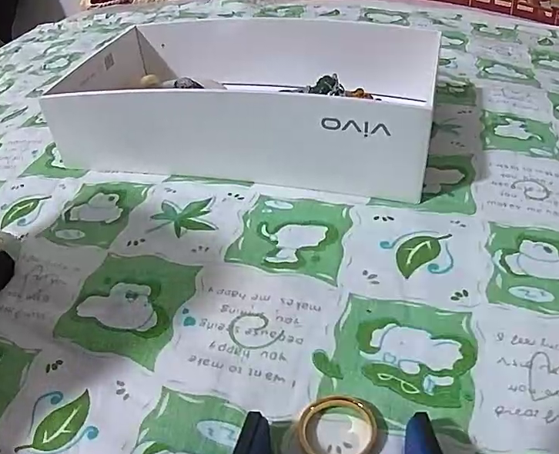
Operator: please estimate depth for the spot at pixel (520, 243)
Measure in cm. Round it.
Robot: It's 16 cm away.
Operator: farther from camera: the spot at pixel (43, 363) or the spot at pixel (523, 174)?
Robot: My answer is the spot at pixel (523, 174).
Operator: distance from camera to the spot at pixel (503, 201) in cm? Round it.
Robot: 18 cm.
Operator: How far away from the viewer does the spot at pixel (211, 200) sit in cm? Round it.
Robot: Roughly 20 cm.
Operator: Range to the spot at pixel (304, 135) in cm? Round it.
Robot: Roughly 19 cm.
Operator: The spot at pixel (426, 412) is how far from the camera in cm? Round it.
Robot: It's about 11 cm away.
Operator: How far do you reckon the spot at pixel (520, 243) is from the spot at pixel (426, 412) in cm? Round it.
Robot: Approximately 9 cm.
